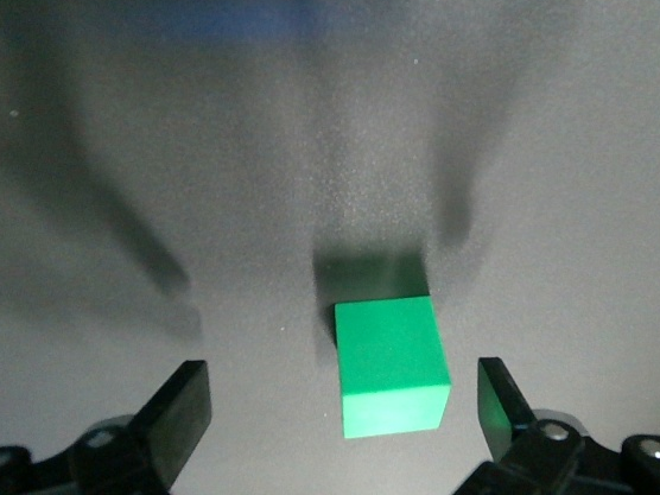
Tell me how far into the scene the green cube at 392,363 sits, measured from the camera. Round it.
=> 15 cm.
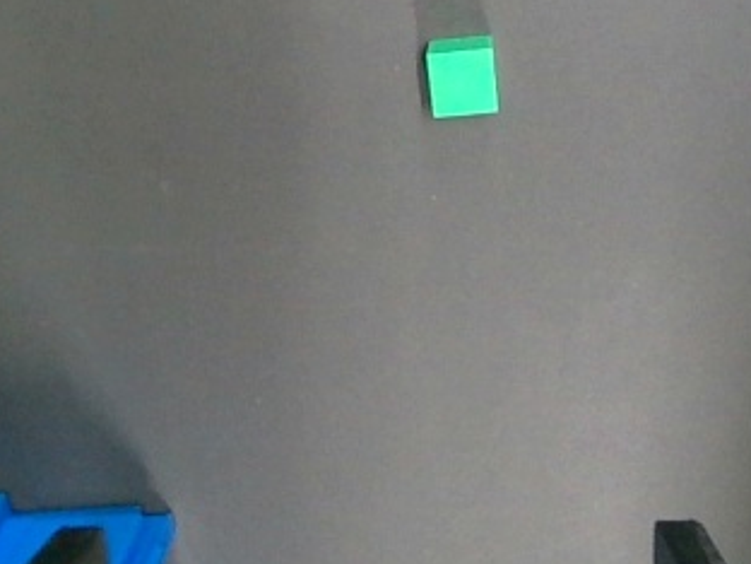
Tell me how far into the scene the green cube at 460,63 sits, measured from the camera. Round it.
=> 49 cm.
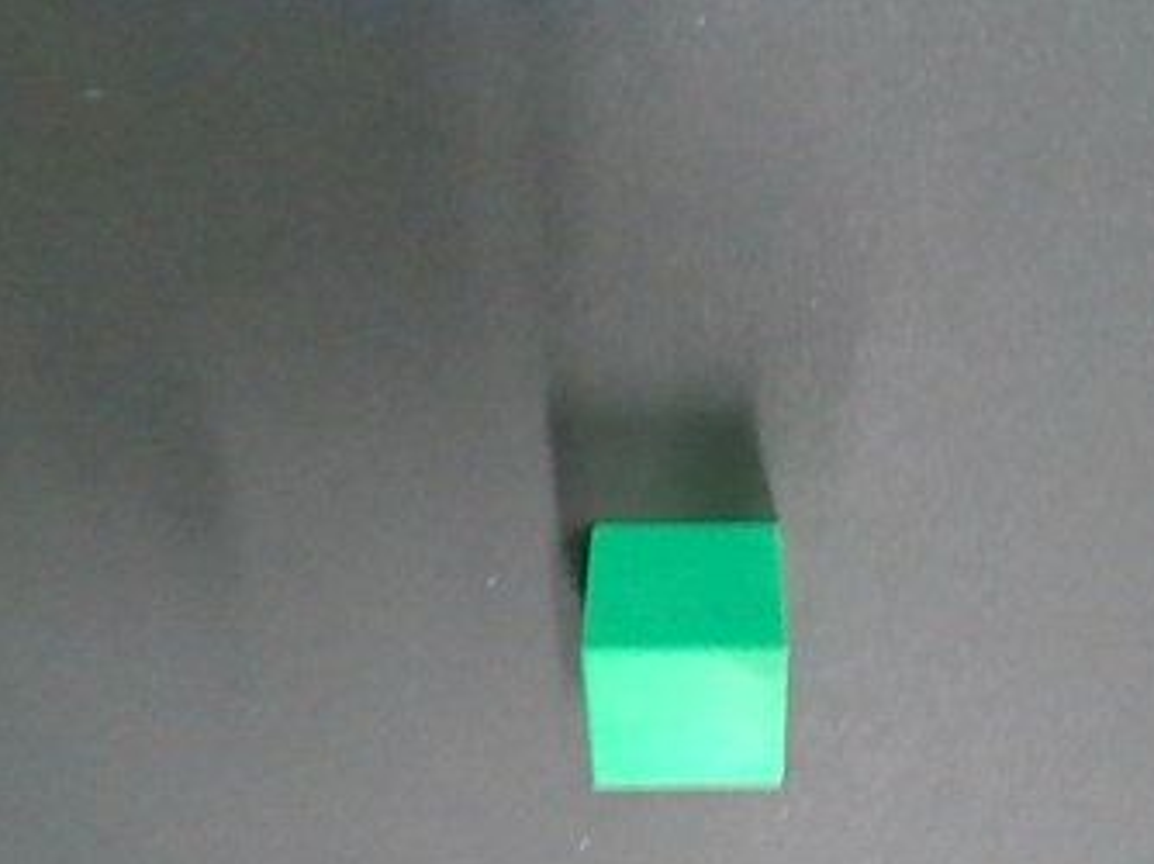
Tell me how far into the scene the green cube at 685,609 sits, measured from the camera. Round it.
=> 23 cm.
